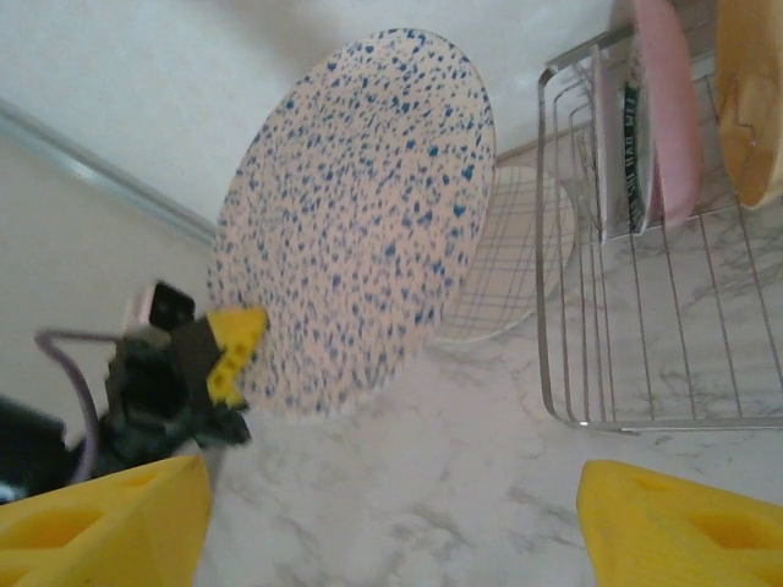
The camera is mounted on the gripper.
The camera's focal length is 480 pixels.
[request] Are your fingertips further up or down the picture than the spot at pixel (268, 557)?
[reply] In the picture, the fingertips appear further up.
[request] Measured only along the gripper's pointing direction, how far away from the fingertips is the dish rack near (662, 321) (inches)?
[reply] Approximately 13.0in.
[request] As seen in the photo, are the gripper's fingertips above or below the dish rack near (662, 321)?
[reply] The gripper's fingertips appear below the dish rack near (662, 321) in the photo.
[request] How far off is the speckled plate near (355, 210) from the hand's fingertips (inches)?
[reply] Approximately 8.8in.
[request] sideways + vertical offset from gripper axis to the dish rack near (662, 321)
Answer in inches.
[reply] It's 9.8in to the right and 5.3in down.
